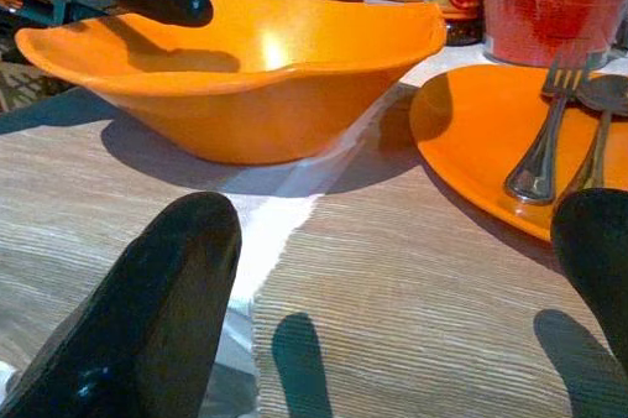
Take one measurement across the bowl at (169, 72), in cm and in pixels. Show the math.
Real size ≈ 13.2 cm
Edge pixels: (33, 63), (388, 87)
Size in pixels = √((388 − 33)² + (87 − 63)²) = 356 px
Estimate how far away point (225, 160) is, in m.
0.22
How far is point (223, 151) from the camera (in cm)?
21.0
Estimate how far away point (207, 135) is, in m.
0.20
